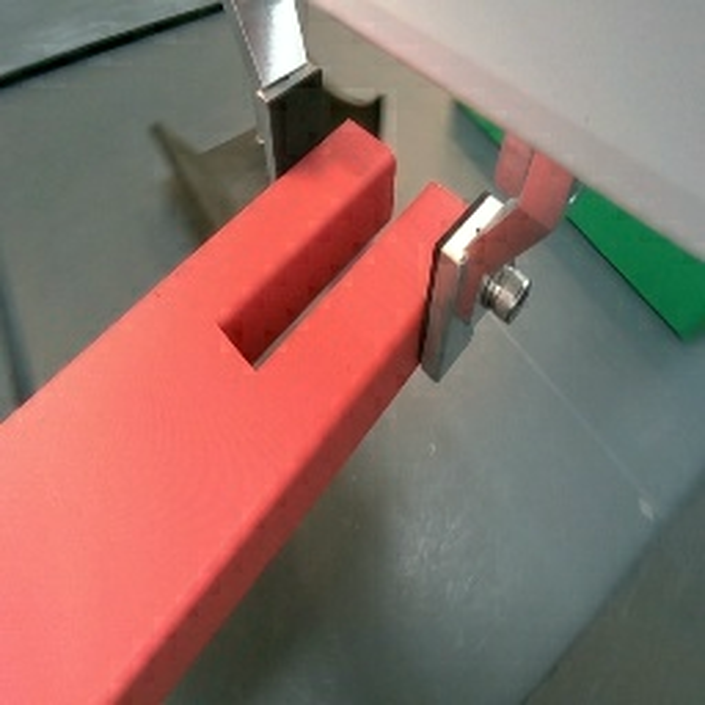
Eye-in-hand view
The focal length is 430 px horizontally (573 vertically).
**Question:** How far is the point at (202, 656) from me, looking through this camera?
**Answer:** 18.3 cm

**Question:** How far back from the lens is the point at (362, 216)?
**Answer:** 15.4 cm

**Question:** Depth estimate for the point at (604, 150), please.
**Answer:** 6.3 cm

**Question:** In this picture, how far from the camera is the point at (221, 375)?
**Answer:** 11.5 cm

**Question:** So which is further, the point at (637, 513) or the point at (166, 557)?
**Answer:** the point at (637, 513)

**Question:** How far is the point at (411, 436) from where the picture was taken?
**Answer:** 23.1 cm

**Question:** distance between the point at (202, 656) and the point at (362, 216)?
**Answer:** 15.3 cm

